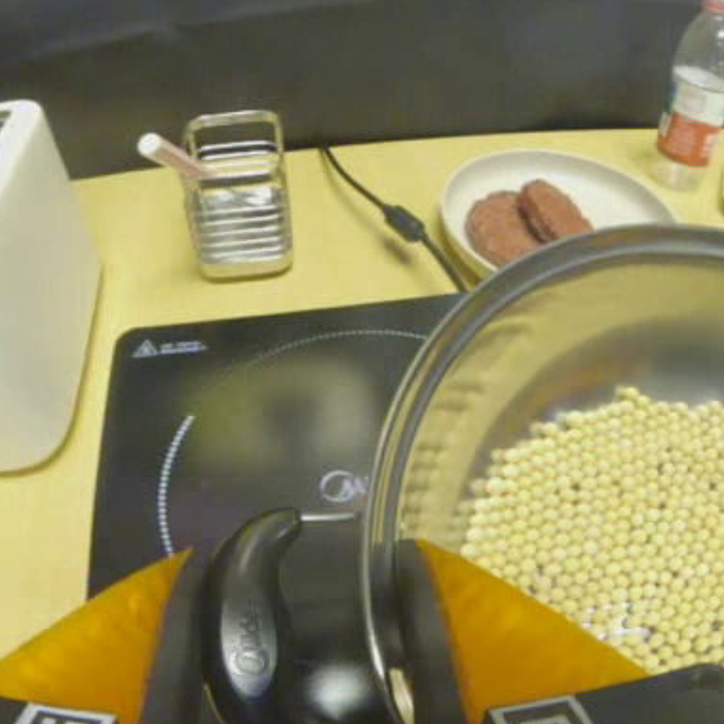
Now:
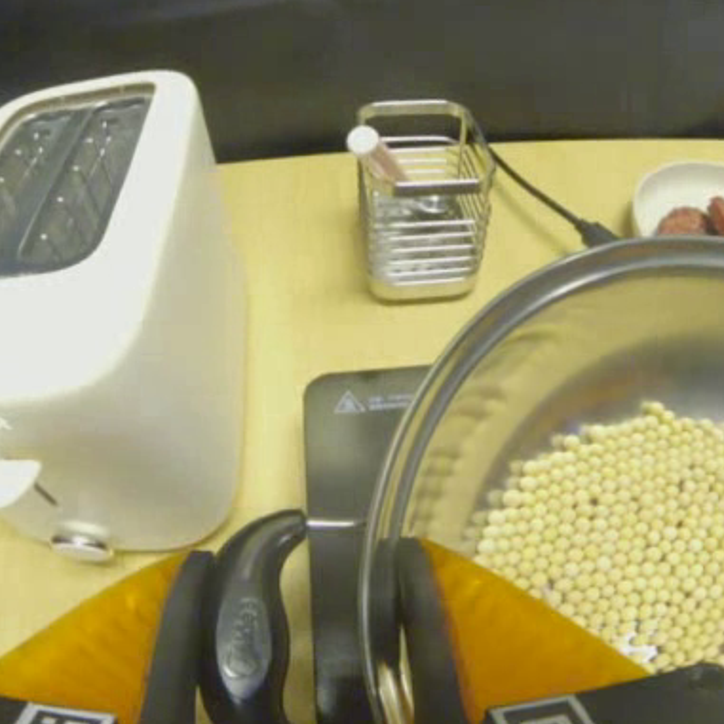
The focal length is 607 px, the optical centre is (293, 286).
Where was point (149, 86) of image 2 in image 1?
[6, 113]
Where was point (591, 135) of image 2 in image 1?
[435, 134]
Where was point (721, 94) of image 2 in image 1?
[565, 87]
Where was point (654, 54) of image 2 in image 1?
[489, 55]
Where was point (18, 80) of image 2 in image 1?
out of view
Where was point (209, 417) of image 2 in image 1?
[35, 357]
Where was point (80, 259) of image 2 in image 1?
out of view
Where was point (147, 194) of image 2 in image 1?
out of view
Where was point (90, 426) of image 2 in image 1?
out of view
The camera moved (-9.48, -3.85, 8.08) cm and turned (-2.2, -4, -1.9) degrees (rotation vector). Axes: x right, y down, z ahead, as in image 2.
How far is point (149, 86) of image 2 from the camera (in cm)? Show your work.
In image 1: (6, 113)
Lens distortion: too large to triangulate
Estimated depth: about 32.1 cm
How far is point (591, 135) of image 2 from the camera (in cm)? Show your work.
In image 1: (435, 134)
Lens distortion: too large to triangulate
Estimated depth: about 55.6 cm
